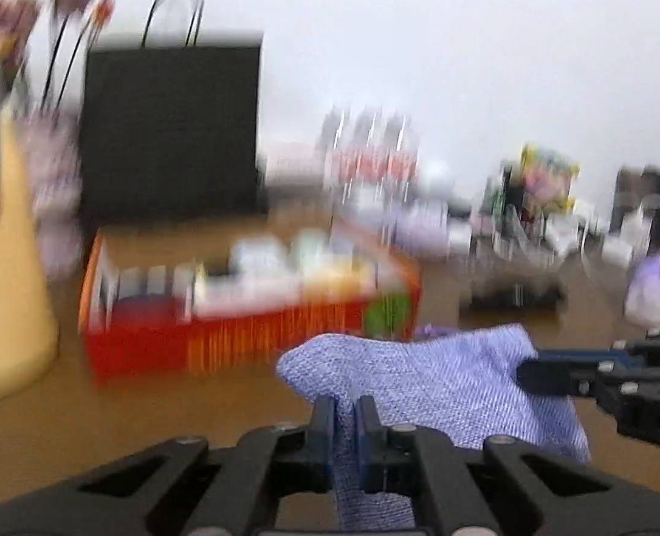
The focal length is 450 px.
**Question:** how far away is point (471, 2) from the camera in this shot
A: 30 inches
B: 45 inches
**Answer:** A: 30 inches

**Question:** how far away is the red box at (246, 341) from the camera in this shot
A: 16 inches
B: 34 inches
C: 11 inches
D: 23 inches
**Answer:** A: 16 inches

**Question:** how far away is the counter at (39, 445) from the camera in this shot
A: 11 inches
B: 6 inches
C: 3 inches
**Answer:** A: 11 inches

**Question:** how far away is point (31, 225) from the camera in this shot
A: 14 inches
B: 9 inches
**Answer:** A: 14 inches

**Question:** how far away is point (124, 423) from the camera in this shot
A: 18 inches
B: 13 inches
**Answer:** B: 13 inches

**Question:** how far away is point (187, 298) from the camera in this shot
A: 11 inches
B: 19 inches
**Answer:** B: 19 inches

